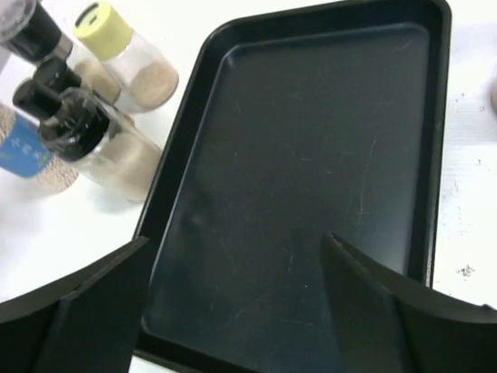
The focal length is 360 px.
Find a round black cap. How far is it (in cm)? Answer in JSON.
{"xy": [33, 97], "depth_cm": 25.8}
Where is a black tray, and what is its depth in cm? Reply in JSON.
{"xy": [305, 136], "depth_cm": 31.8}
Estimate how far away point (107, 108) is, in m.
0.302
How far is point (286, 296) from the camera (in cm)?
26.9
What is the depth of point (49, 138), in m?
0.281
